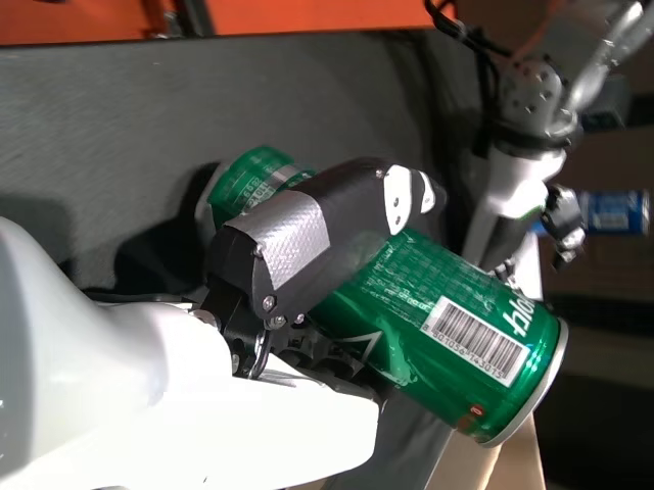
Depth to the spot at pixel <112, 47>, please. No need to be exact. -> 146 mm
Depth to the spot at pixel <103, 198>, please. No need to be exact. -> 146 mm
Depth to the spot at pixel <259, 189>, please. No need to be exact. -> 155 mm
Depth to the spot at pixel <340, 149>, please. No need to be exact. -> 248 mm
Depth to the spot at pixel <353, 324>, please. No need to be exact. -> 136 mm
Depth to the spot at pixel <447, 357>, please. No need to be exact. -> 122 mm
the depth at the spot at pixel <573, 141>? No need to be exact. -> 304 mm
